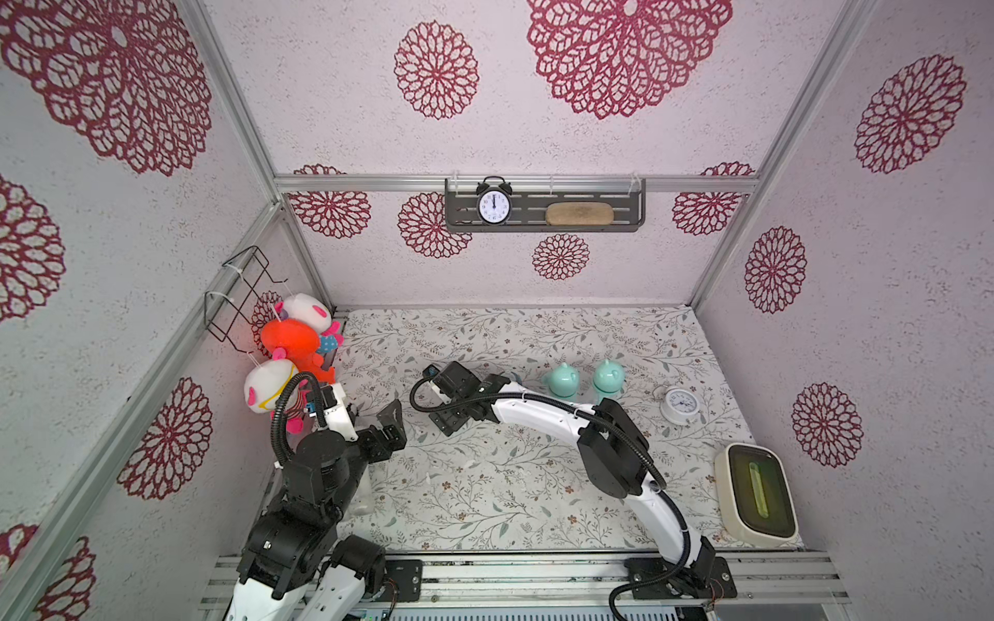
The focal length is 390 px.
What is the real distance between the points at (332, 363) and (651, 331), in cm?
95.5
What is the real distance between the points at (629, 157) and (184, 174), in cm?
92.0
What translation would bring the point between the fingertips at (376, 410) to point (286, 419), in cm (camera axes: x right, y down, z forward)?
-8.4, -1.2, -14.1
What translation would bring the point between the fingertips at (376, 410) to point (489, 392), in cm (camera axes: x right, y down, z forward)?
19.9, -3.1, 0.8
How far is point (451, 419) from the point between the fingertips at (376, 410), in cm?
20.3
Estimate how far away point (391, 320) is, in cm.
121.6
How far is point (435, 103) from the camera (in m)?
0.82
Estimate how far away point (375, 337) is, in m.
1.16
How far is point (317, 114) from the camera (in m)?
0.84
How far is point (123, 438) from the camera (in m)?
0.55
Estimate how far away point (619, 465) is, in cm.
55.7
